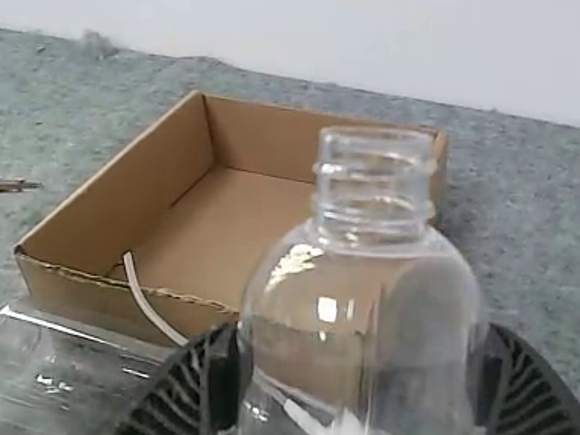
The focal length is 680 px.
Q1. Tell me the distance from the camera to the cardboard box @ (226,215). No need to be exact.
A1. about 15 in

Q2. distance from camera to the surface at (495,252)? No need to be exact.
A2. about 14 in

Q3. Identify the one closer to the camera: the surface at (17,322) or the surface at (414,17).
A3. the surface at (17,322)

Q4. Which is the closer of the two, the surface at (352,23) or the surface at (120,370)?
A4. the surface at (120,370)

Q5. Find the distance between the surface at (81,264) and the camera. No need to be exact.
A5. about 14 in

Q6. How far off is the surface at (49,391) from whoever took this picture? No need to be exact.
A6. about 12 in

